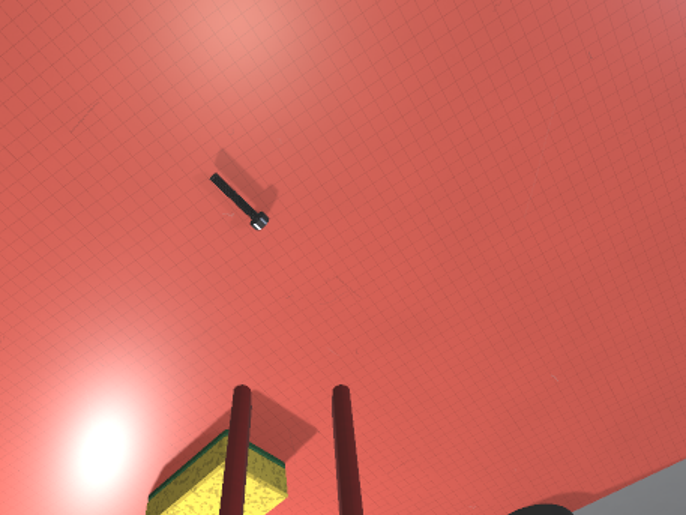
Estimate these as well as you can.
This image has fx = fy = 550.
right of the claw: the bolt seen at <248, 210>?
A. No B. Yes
A. No
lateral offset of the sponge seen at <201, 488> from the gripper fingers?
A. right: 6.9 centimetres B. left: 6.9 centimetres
B. left: 6.9 centimetres
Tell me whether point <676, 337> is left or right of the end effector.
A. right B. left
A. right
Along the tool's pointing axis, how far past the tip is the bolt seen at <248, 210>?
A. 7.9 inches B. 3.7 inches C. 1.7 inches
A. 7.9 inches
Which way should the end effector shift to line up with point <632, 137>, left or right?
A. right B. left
A. right
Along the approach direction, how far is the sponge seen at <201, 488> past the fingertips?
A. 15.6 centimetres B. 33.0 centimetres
A. 15.6 centimetres
